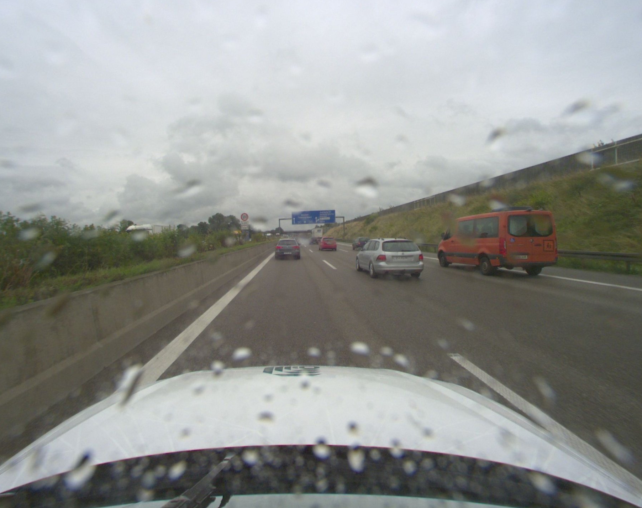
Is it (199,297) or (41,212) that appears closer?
(41,212)

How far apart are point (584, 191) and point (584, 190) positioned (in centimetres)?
12

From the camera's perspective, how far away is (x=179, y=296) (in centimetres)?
689

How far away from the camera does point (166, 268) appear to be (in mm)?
6745

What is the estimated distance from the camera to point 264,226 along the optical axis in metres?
33.5

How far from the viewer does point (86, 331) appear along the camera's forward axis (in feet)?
12.1

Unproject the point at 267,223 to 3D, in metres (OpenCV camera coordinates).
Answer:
(-5.47, -2.95, 33.63)

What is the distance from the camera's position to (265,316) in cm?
661

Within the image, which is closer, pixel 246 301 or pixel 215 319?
pixel 215 319

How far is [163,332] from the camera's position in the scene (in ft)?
17.9

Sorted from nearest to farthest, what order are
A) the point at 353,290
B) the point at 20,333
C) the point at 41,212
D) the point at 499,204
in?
the point at 20,333 → the point at 41,212 → the point at 353,290 → the point at 499,204

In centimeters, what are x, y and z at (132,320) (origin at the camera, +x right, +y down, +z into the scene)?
(-275, 94, 481)

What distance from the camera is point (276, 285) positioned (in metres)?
10.9

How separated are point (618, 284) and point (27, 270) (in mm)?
14553

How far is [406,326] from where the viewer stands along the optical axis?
5979mm

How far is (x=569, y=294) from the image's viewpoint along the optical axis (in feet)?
30.4

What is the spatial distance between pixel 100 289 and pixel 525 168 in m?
44.1

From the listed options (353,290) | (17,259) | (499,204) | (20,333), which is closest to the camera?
(20,333)

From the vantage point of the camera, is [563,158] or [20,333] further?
[563,158]

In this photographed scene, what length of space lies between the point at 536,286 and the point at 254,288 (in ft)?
26.5

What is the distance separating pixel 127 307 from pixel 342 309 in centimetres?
408

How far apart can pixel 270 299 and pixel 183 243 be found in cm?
648

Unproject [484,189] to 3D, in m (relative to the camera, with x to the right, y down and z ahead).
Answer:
(21.10, -8.50, 47.58)
